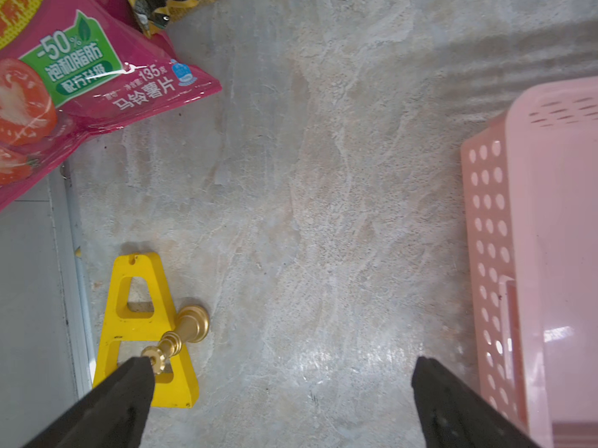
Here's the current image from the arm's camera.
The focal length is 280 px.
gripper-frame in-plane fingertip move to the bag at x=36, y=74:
left: 0.163 meters; up: 0.075 meters
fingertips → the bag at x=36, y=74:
0.228 meters
